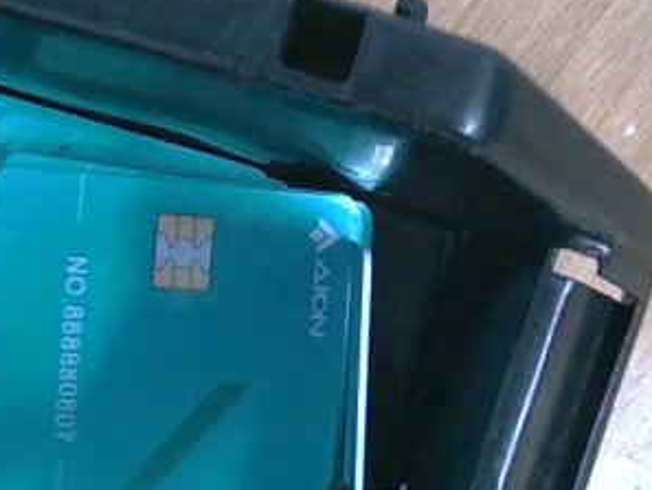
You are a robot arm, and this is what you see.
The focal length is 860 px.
the spot at pixel <326, 295> depth	126 mm
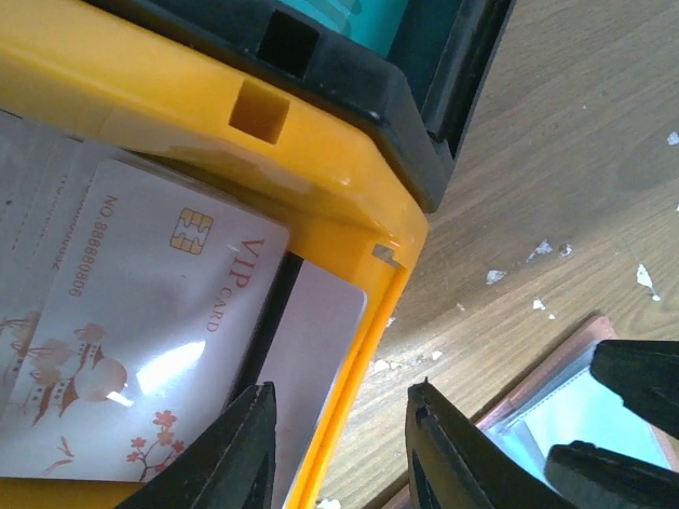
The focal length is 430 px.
the spot at pixel <610, 183> depth	178 mm
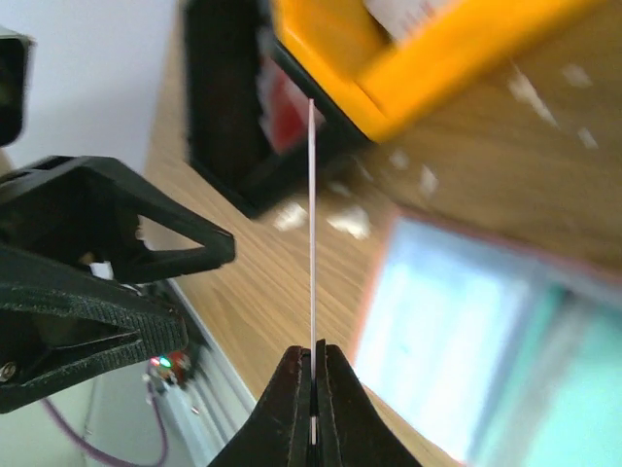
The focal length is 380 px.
the spot at pixel <525, 278> depth	154 mm
